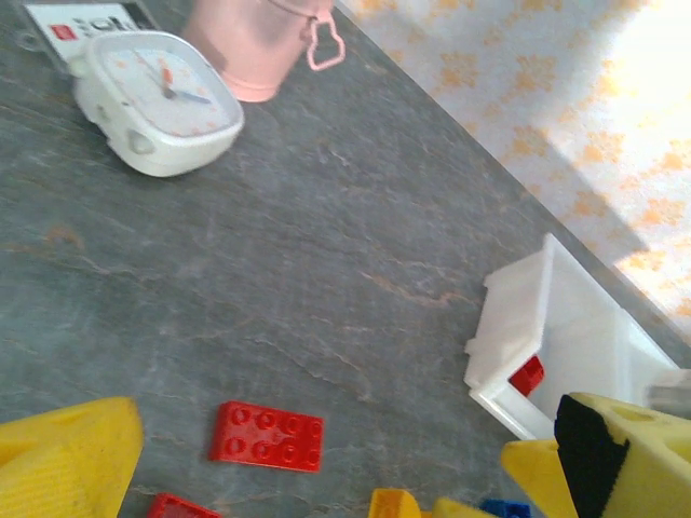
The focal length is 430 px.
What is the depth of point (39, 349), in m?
0.22
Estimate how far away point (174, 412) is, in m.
0.24
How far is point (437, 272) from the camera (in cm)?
42.3
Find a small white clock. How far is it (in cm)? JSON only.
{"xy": [163, 103], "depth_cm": 27.8}
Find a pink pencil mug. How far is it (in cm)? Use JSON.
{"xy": [254, 44], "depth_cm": 31.9}
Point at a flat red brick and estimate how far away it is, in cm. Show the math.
Location: (267, 437)
Edge pixels: (214, 429), (322, 443)
Span in the image = √((322 - 214)² + (443 - 429)²) = 109 px
Real span ≈ 6.6 cm
Distance from the camera = focal length × real span / span in the image = 430 × 6.6 / 109 = 26.0 cm
